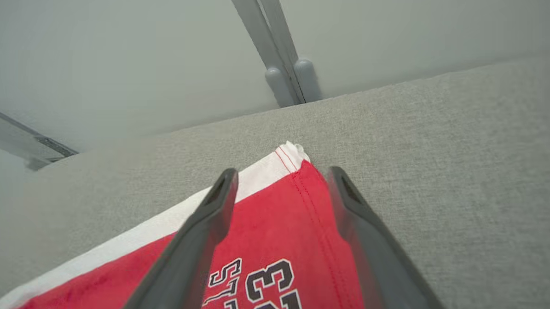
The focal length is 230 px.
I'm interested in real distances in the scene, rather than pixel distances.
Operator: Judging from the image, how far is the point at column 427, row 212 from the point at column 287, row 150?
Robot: 11.8cm
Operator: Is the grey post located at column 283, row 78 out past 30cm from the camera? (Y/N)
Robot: Y
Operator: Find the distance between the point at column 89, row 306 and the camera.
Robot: 18.7cm
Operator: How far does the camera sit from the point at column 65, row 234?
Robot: 25.1cm
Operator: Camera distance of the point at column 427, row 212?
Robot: 14.3cm
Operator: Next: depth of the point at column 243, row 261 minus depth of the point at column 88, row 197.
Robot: -11.7cm
